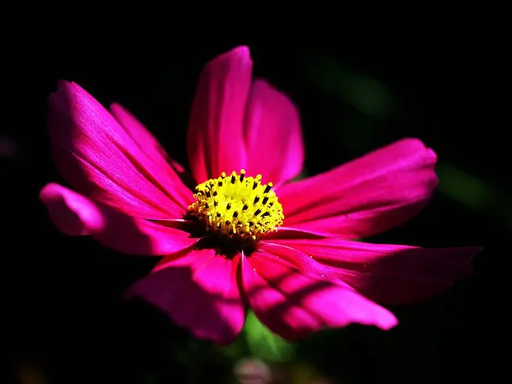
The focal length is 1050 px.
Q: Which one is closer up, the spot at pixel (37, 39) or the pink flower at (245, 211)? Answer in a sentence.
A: The pink flower at (245, 211) is nearer the lens.
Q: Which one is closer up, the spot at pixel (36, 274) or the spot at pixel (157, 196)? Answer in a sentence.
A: The spot at pixel (157, 196) is nearer the lens.
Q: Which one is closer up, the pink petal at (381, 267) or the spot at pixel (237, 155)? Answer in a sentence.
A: The pink petal at (381, 267) is nearer the lens.
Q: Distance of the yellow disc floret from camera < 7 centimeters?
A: No.
